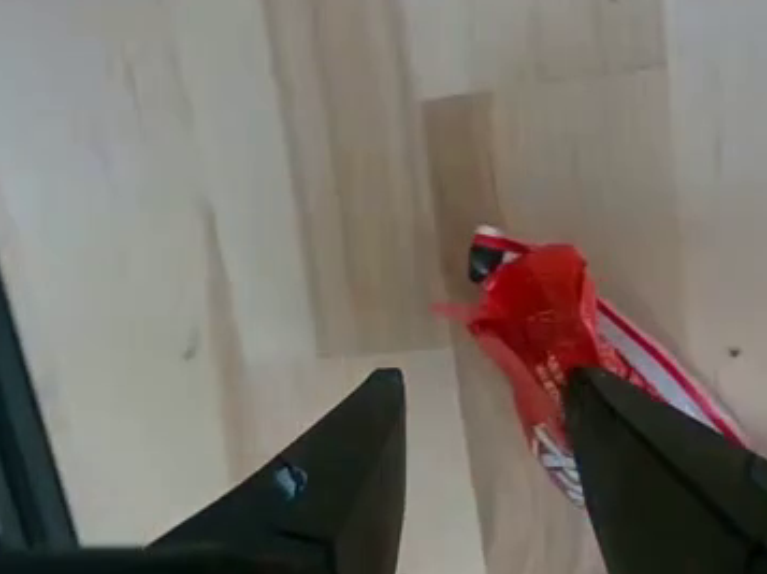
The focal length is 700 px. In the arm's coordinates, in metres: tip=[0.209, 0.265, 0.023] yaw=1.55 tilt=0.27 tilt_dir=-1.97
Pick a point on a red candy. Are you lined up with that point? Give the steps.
Red candy: pixel (563, 353)
Going straight down, the gripper lands at: (524, 366)
Error right in the picture ≈ 0.006 m
Error up in the picture ≈ 0.003 m
Picture right, in the arm's axes = (cos(yaw), sin(yaw)) = (cos(1.55), sin(1.55)) = (0.021, 1.000)
Picture up, in the arm's axes = (-sin(yaw), cos(yaw)) = (-1.000, 0.021)
Move = error right × picture right + error up × picture up = 0.006 × (0.021, 1.000) + 0.003 × (-1.000, 0.021) = (-0.003, 0.006) m
Goal = tip + move = (0.209, 0.265) + (-0.003, 0.006) = (0.206, 0.271) m
Length of the move = √((-0.003)² + 0.006²) = 0.007 m
Lined up (within 0.02 m)? 0.007 < 0.02, so yes
